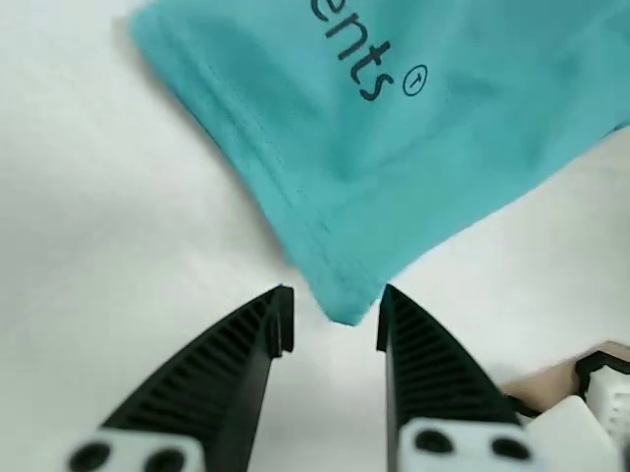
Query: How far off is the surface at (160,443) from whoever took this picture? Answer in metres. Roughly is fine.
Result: About 0.07 m.
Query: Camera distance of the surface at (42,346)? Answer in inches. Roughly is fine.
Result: About 9 in.
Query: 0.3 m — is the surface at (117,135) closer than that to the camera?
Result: Yes.
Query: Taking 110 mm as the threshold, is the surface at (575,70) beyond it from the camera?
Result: Yes.
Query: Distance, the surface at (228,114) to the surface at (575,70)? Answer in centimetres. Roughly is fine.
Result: About 15 cm.
